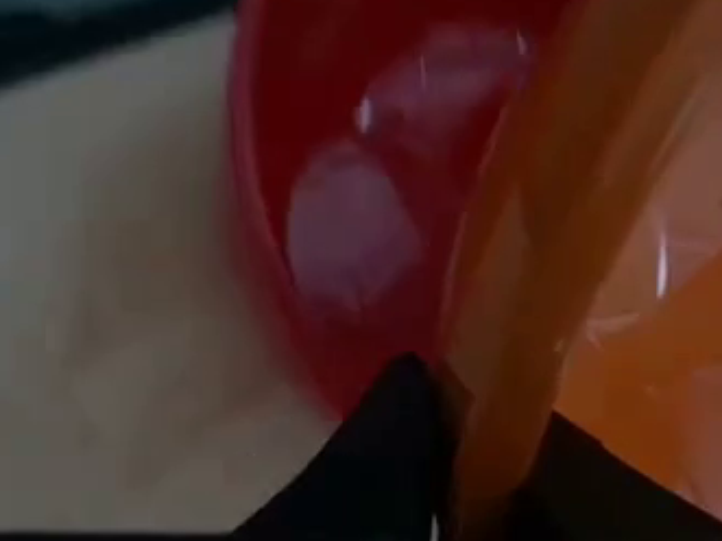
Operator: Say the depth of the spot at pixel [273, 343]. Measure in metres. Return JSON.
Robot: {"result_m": 0.293}
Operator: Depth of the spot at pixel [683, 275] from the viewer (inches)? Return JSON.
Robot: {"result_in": 5.3}
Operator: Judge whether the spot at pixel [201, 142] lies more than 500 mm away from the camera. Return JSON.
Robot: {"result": false}
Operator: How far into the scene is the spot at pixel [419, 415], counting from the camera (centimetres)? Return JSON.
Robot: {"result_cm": 8.0}
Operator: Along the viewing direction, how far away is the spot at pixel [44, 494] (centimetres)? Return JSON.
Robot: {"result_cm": 23.4}
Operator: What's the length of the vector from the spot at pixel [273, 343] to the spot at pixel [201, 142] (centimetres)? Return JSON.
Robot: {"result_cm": 8.9}
